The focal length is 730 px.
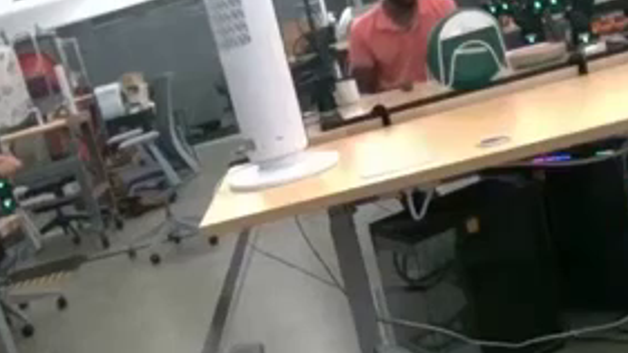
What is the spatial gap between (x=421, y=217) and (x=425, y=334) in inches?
13.31

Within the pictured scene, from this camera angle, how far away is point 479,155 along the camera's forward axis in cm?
151.2

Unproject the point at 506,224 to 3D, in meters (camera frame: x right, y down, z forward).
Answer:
(0.531, 0.139, 2.065)

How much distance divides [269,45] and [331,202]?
439mm

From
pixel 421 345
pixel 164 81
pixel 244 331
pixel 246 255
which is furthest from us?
pixel 164 81

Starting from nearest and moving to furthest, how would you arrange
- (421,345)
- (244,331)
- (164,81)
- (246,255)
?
(421,345) < (244,331) < (246,255) < (164,81)

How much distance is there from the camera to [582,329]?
7.147 feet

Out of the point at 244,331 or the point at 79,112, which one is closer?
the point at 244,331

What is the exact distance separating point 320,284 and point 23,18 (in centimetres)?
283.9

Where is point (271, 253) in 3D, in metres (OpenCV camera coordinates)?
(-0.227, 0.405, 3.754)

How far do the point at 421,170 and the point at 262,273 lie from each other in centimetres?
210.8

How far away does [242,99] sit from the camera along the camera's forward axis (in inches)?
68.65

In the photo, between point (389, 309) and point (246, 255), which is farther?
point (246, 255)

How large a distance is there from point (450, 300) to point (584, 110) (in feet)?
2.180

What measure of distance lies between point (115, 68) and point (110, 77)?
0.221 ft

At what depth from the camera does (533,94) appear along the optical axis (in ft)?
6.628

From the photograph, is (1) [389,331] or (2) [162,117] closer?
(1) [389,331]

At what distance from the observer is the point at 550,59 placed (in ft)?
7.672

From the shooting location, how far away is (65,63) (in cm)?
467.0

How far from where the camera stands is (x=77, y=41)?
470.6 centimetres

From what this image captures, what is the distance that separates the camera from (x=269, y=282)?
3.330 metres

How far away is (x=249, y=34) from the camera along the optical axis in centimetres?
168.7

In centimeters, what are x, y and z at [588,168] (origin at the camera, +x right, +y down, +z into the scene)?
(79.8, -1.7, 219.9)
